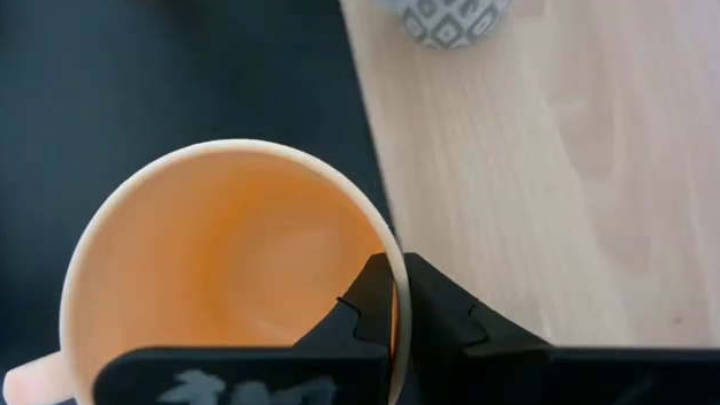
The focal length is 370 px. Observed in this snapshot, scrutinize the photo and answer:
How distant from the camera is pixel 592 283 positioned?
17.8 centimetres

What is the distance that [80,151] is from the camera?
0.960ft

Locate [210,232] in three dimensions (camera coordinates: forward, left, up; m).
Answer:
(0.130, 0.053, -0.011)

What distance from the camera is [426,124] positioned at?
0.206m

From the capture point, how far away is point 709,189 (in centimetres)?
17.9

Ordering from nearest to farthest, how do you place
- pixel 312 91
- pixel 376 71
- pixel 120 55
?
pixel 376 71, pixel 312 91, pixel 120 55

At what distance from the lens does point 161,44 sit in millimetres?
301

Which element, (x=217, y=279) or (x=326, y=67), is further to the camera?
(x=326, y=67)

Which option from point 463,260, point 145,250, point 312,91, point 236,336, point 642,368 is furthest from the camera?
point 312,91

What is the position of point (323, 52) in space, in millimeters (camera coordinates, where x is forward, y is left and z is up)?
(276, 27, 111)

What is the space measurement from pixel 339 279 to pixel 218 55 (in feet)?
0.754

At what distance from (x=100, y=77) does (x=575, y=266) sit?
1.203 ft

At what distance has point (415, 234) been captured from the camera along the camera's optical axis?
195mm

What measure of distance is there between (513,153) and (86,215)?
11.86 inches

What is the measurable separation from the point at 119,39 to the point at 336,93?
199mm

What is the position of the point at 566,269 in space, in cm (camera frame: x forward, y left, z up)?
(18.1, -10.0, -3.3)

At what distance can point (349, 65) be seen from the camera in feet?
0.885

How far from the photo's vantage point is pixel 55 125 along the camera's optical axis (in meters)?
0.301

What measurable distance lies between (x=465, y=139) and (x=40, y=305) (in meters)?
0.318

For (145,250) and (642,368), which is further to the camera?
(145,250)

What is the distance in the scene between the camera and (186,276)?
0.422 ft

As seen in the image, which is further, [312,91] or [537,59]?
[312,91]

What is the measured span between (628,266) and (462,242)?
0.078 metres
